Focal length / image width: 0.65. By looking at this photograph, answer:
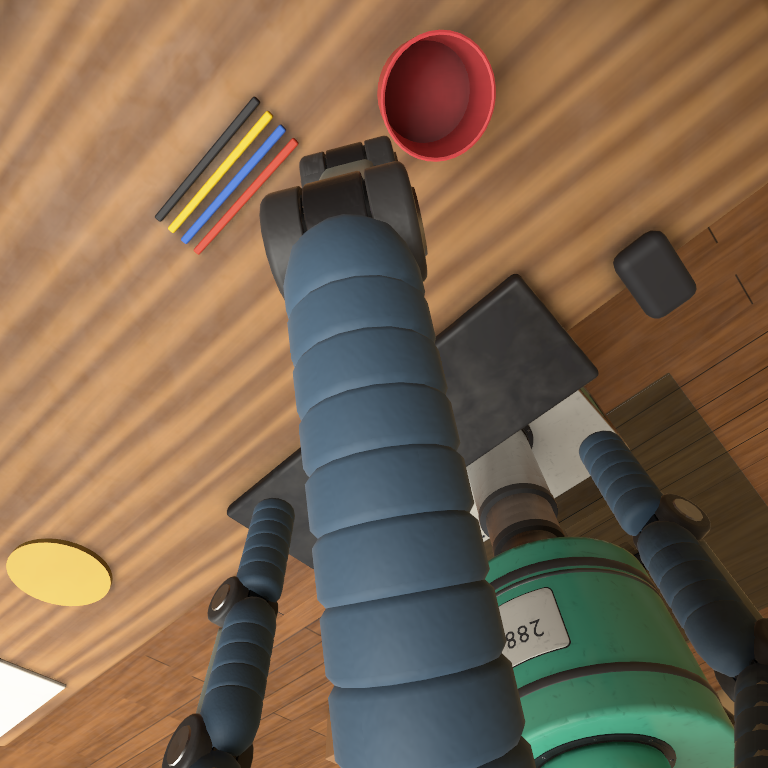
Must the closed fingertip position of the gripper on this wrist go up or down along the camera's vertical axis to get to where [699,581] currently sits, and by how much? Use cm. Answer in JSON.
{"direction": "down", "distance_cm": 4.4}

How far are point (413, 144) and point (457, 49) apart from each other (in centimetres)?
8.3

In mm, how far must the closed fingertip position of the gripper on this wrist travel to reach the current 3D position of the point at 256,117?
429

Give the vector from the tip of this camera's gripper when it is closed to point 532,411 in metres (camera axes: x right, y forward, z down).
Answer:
(0.181, 0.482, 0.030)

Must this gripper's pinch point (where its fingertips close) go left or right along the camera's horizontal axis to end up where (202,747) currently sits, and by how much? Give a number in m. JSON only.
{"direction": "left", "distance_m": 0.055}

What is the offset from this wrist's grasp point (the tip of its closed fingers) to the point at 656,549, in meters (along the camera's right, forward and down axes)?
(0.066, -0.033, 0.040)

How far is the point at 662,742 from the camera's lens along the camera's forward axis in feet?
2.060

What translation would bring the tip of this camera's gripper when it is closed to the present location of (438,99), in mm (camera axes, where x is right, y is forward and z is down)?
(41, 308, -275)

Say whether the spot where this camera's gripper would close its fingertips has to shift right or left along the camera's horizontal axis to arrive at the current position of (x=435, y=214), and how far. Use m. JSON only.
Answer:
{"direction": "right", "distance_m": 0.045}

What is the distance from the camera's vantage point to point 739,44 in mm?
473

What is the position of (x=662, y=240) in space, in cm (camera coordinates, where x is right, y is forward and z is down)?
(29.4, 54.0, -15.2)

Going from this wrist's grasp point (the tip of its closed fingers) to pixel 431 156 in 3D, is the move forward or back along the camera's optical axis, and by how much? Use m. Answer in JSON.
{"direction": "forward", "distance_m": 0.251}

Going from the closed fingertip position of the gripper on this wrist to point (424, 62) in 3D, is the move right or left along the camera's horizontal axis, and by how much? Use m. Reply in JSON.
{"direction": "right", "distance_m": 0.027}

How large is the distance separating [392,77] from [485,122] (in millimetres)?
122

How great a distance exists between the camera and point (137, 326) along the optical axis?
59.9 cm

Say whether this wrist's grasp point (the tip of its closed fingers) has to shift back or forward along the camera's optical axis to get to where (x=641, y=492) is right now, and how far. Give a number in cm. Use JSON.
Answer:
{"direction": "back", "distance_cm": 1.9}

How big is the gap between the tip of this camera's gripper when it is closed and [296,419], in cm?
51.9

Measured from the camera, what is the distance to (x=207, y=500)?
29.43 inches

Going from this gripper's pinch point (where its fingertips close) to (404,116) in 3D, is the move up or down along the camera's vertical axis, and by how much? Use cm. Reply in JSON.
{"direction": "up", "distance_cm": 26.2}

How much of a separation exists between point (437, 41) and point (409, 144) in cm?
9.2
